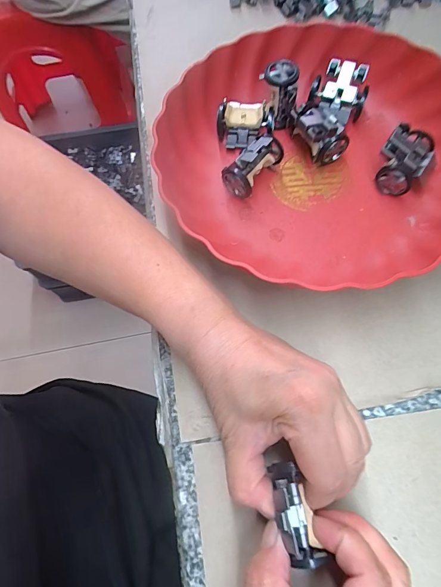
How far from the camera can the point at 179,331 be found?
0.718 ft

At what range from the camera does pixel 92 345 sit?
1.07 metres

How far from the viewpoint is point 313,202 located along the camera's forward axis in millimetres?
306

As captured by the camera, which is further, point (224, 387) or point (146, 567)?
point (146, 567)

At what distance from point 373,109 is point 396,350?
0.22m

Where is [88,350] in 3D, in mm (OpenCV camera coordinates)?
(-383, 165, 1075)

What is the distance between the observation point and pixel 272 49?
33.3 centimetres

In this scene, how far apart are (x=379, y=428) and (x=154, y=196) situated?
0.806 ft

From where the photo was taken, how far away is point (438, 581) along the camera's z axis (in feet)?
0.68

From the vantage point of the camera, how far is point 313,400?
178mm

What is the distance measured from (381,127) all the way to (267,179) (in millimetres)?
122

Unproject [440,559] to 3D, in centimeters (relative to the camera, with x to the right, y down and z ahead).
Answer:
(12.4, 15.1, 21.0)

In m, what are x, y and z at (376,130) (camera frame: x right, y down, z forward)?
(0.142, -0.149, 0.338)

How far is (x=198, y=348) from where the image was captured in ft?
0.70

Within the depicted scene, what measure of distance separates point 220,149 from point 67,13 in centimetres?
85.6

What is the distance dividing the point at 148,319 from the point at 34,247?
8.4cm

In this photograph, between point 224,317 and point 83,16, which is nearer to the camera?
point 224,317

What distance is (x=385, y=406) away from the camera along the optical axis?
24.2cm

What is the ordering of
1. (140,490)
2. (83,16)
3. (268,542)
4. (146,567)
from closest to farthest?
(268,542) → (146,567) → (140,490) → (83,16)

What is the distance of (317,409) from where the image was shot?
0.18m

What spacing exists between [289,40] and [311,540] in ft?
1.24

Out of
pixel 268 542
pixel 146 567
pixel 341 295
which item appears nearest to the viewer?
pixel 268 542
